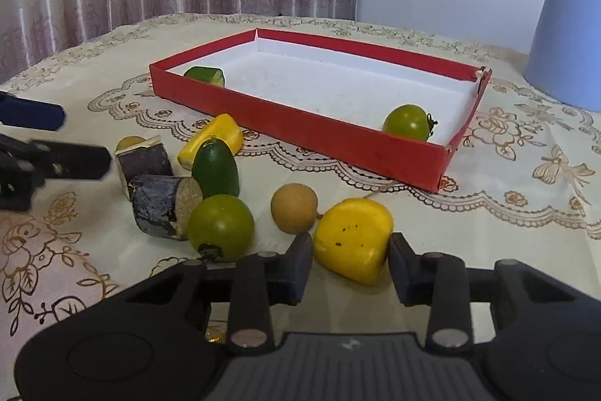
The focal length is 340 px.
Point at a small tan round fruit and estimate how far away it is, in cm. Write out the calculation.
Pixel: (294, 204)
Edge pixels: (271, 208), (317, 208)
Apparent size = 317 - 271 = 46 px
Real size ≈ 2.5 cm
Distance = focal length · real size / apparent size = 340 · 2.5 / 46 = 18.5 cm
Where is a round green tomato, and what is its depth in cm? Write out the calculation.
Pixel: (407, 120)
Edge pixels: (388, 116), (433, 126)
Apparent size = √((433 - 388)² + (126 - 116)²) = 46 px
Real size ≈ 3.5 cm
Distance = focal length · real size / apparent size = 340 · 3.5 / 46 = 25.9 cm
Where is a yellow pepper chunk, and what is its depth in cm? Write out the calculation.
Pixel: (353, 233)
Edge pixels: (341, 274), (365, 199)
Apparent size = √((365 - 341)² + (274 - 199)²) = 79 px
Real size ≈ 3.5 cm
Distance = focal length · real size / apparent size = 340 · 3.5 / 79 = 15.1 cm
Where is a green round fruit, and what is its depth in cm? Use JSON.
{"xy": [220, 222], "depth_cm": 14.9}
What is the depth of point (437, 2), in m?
1.139
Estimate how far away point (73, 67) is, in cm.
43.0
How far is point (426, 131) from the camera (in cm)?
24.5
